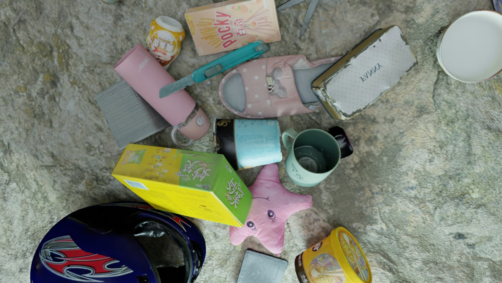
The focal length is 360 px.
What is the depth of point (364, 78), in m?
0.58
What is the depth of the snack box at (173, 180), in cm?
65.8
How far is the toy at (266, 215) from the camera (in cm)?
71.9
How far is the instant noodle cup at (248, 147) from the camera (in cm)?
67.8
